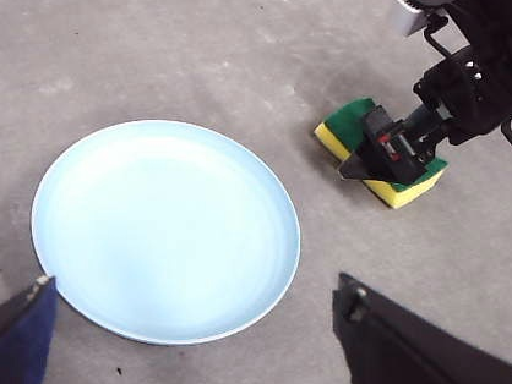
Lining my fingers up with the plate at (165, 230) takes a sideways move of 23 mm left.
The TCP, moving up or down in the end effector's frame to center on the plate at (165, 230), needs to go 114 mm down.
